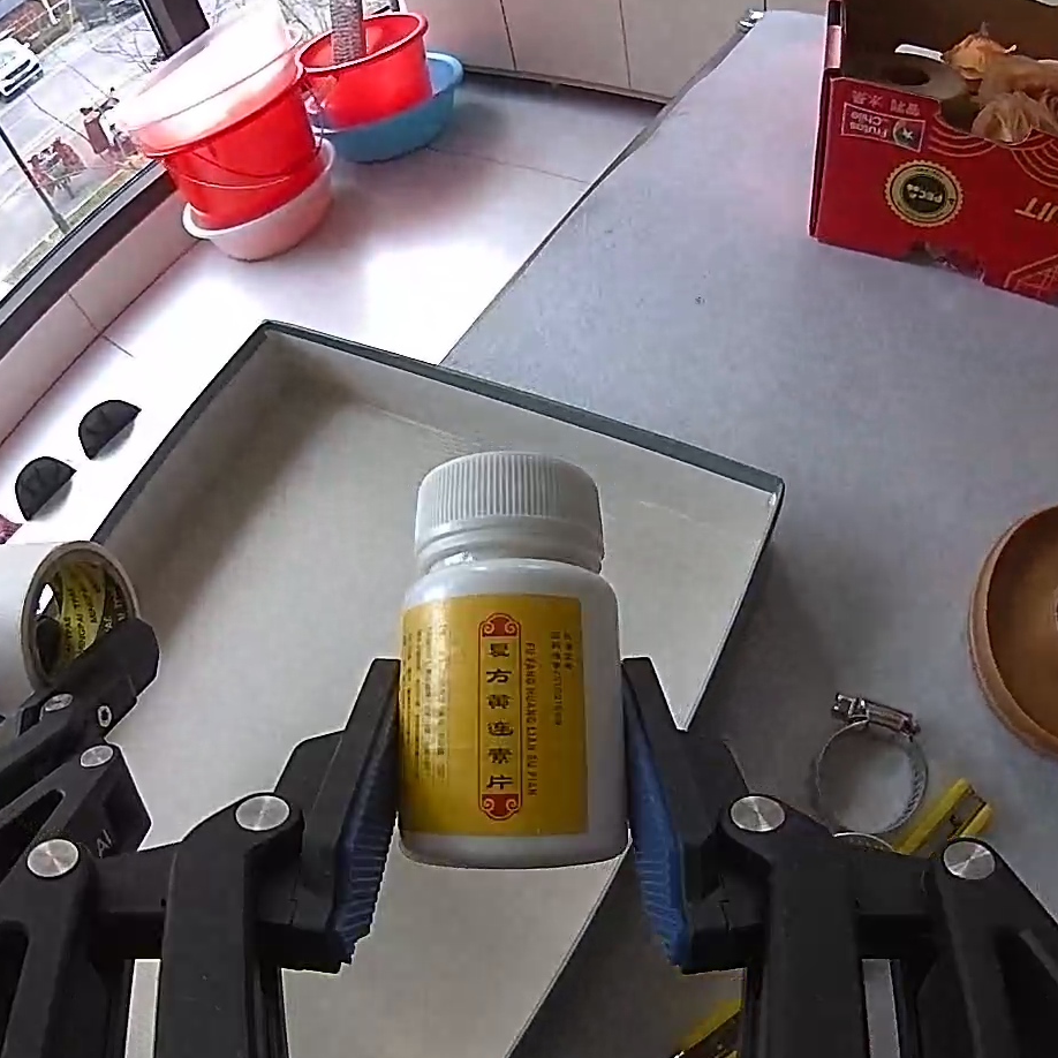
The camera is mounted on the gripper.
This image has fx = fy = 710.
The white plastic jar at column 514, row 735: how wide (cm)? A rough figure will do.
My estimate is 3 cm.

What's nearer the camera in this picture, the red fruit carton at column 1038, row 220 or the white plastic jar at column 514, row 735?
The white plastic jar.

